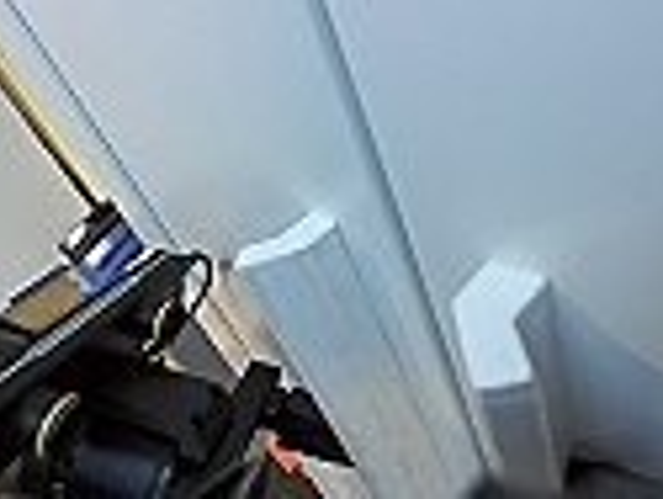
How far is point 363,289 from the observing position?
0.150 metres

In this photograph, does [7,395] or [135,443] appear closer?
[7,395]

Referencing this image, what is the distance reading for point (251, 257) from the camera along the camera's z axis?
14.1cm

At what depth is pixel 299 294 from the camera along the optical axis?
0.473 ft

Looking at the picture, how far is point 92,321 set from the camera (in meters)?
0.181

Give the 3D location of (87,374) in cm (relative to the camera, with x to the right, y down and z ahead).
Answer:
(-9.5, 4.9, 18.1)

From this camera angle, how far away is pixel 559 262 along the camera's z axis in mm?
87

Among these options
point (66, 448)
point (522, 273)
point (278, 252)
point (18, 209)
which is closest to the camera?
point (522, 273)

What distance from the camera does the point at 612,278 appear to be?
81 mm

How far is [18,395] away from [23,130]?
2076 millimetres

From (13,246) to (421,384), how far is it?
84.51 inches

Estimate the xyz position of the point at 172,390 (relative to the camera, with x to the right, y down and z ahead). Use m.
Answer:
(-0.065, 0.058, 0.190)

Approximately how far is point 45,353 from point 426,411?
0.460ft

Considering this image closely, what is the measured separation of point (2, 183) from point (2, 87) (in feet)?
1.186

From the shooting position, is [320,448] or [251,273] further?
[320,448]

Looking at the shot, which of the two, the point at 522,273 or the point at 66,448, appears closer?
the point at 522,273

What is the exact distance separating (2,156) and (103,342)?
2.036m

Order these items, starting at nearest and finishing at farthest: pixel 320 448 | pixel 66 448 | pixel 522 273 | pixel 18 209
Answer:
pixel 522 273 < pixel 66 448 < pixel 320 448 < pixel 18 209

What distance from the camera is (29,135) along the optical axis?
1.848 m

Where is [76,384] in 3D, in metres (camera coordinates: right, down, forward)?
(-0.097, 0.051, 0.177)

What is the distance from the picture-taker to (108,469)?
0.173 meters

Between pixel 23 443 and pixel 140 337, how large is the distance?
54 mm

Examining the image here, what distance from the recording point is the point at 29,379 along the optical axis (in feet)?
0.520
